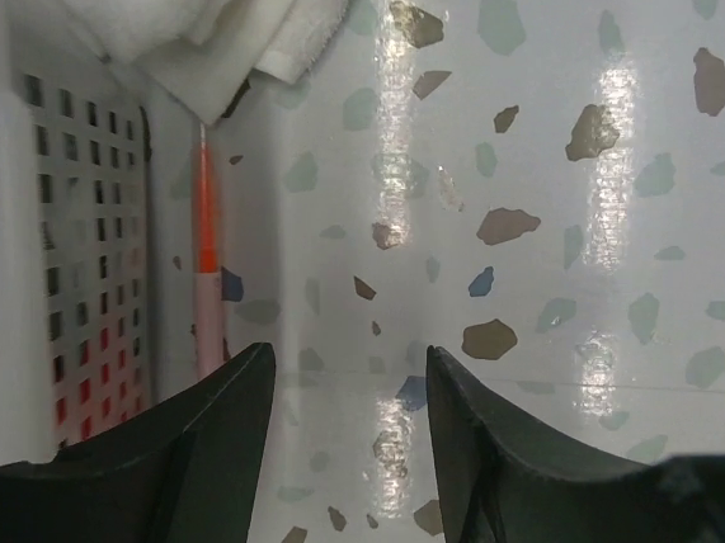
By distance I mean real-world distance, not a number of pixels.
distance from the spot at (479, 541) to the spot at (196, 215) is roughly 14.4 centimeters
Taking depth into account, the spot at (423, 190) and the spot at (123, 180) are 10.0 centimeters apart.
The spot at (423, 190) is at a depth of 17.2 centimeters.
